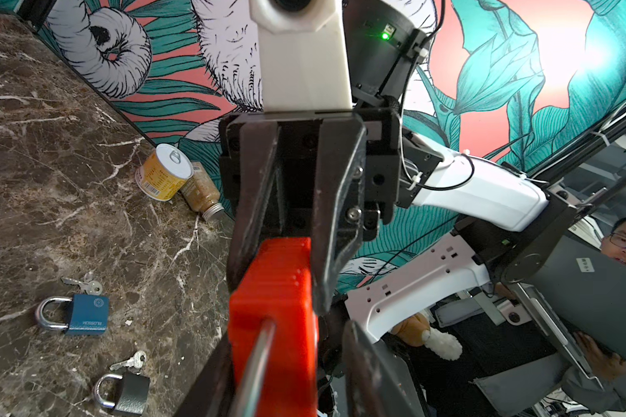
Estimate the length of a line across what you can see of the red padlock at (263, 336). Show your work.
Real span ~ 2.2 cm
Edge pixels: (228, 336), (318, 336)
Span in the image = 318 - 228 = 90 px
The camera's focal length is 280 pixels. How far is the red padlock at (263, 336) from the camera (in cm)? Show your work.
Distance from the camera = focal length * real span / span in the image = 280 * 2.2 / 90 = 6.8 cm
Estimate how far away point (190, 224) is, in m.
0.524
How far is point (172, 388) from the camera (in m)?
0.323
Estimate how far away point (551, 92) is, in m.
0.614
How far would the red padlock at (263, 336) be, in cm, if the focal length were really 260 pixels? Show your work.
Distance from the camera = focal length * real span / span in the image = 260 * 2.2 / 90 = 6.4 cm
